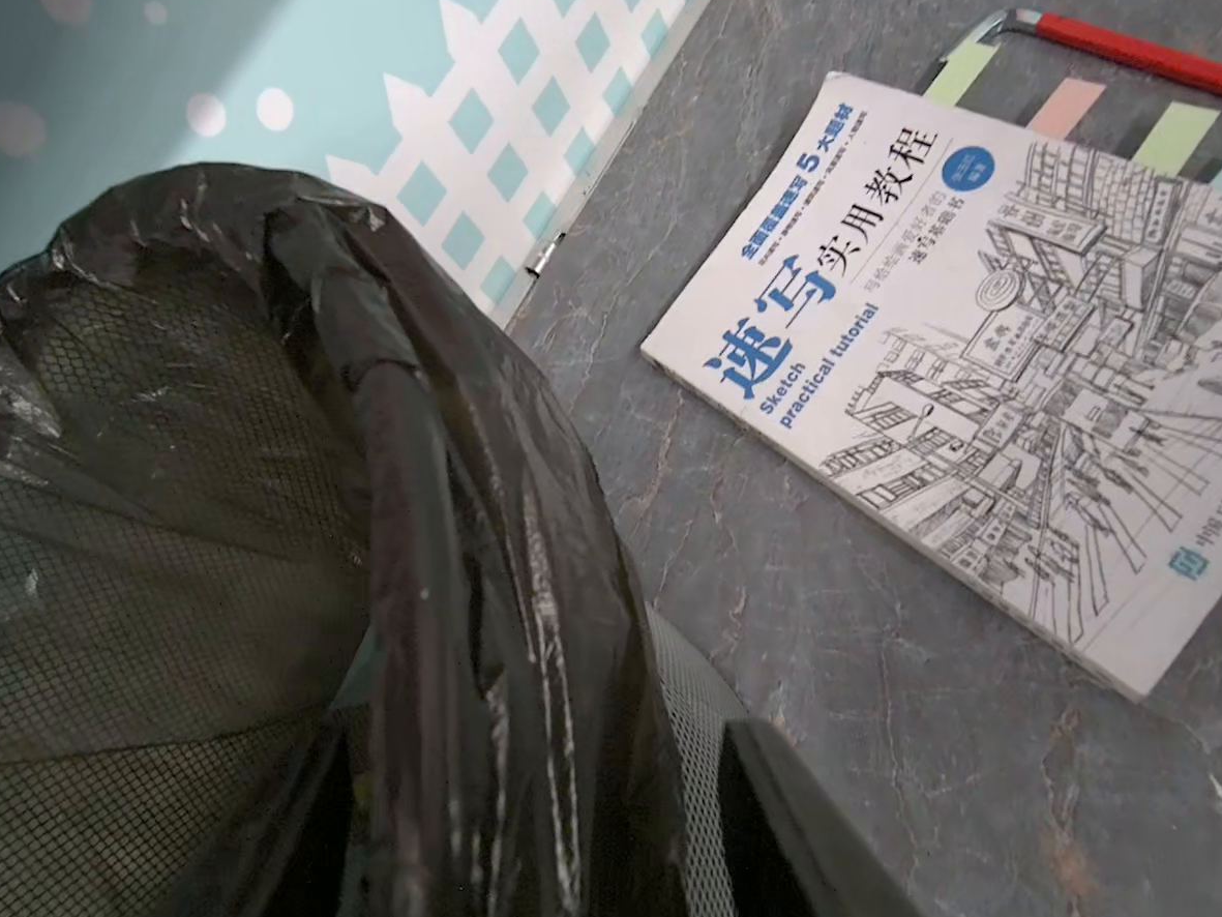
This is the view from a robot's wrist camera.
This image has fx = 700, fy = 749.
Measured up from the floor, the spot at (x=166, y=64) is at 24.4 centimetres.
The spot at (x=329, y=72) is 17.9 centimetres above the floor.
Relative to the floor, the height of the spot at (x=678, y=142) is 0.0 centimetres.
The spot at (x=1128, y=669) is 0.0 centimetres above the floor.
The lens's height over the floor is 35.0 centimetres.
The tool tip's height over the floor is 25.6 centimetres.
